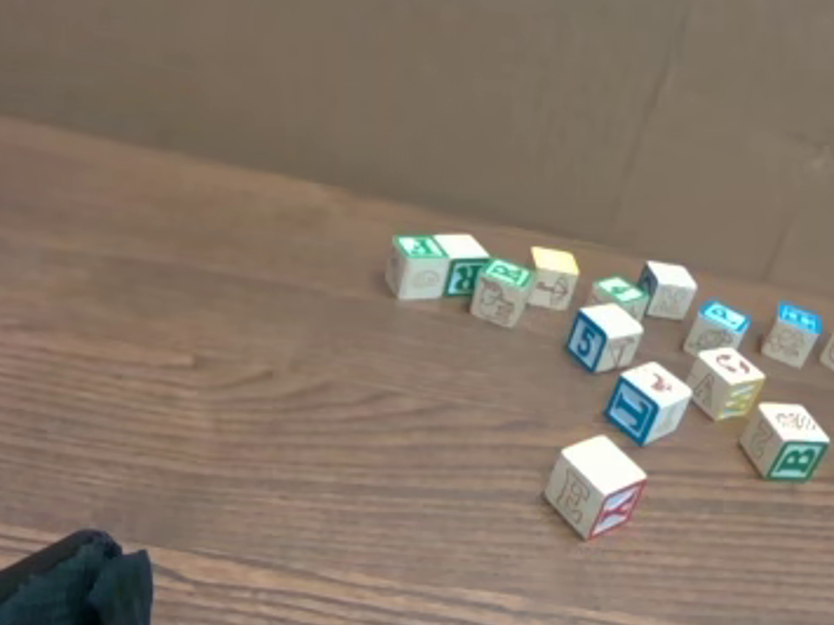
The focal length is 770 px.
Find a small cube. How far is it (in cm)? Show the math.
Position in the image: (595, 489)
Opposite edges: (564, 517), (624, 457)
Size in pixels = sqrt((624 - 564)^2 + (517 - 457)^2) = 85 px
Real size ≈ 3.9 cm
Distance = focal length * real size / size in pixels = 770 * 3.9 / 85 = 35.3 cm
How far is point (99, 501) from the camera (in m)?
0.301
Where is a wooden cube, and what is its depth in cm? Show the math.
Position in the image: (651, 395)
Opposite edges: (623, 432), (670, 373)
Size in pixels = sqrt((670 - 623)^2 + (432 - 373)^2) = 75 px
Real size ≈ 4.2 cm
Distance = focal length * real size / size in pixels = 770 * 4.2 / 75 = 43.1 cm
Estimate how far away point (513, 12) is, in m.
0.564
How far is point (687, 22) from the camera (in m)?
0.565
